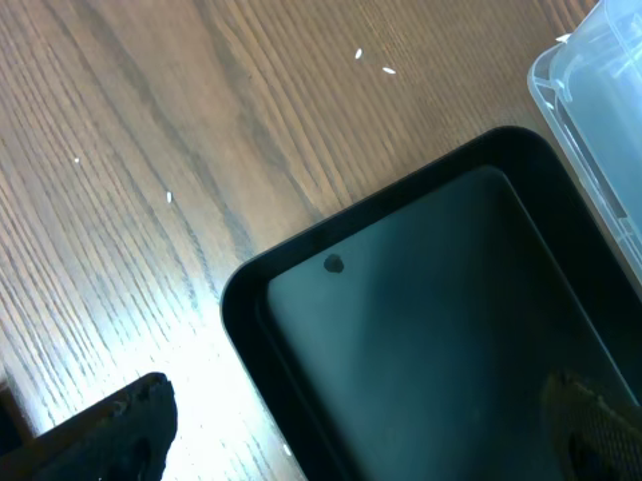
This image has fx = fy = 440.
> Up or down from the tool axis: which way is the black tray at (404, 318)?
down
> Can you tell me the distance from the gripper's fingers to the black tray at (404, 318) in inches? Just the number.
6
